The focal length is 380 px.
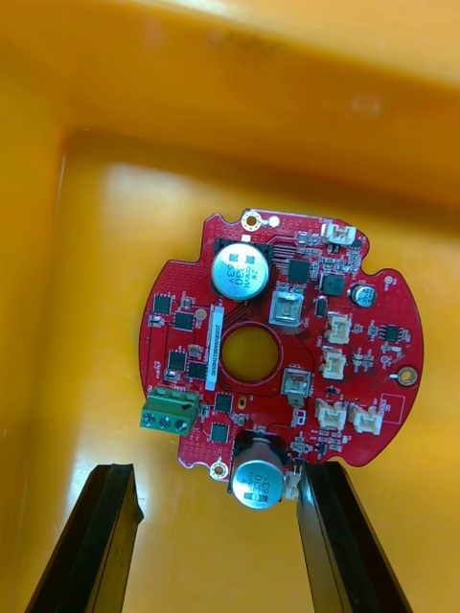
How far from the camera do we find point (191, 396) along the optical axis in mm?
124

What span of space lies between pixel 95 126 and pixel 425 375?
0.139 m

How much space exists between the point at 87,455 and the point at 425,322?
0.128 metres

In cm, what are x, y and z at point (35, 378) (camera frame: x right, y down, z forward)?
(-6.3, 2.8, 12.6)

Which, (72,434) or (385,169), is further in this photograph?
(72,434)

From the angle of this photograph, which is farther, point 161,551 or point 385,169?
point 161,551

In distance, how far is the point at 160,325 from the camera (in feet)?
0.406

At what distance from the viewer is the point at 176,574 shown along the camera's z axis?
0.141 meters

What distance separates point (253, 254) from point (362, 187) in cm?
4.7

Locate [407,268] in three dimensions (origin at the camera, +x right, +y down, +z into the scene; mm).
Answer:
(64, -10, 128)

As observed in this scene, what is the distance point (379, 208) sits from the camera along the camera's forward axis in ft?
0.407

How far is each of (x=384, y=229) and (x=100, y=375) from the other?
108mm

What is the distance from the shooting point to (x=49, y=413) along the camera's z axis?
0.426 ft

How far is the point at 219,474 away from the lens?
130 millimetres

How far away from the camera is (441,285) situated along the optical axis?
0.130 metres

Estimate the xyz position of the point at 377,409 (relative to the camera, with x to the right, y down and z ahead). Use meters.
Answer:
(0.050, 0.036, 0.120)

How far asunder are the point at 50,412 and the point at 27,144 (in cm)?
8.7

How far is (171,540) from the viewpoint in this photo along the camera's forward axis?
0.139 m

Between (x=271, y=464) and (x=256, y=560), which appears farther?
(x=256, y=560)

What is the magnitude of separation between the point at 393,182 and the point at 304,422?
3.19 inches

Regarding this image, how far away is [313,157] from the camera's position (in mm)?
109
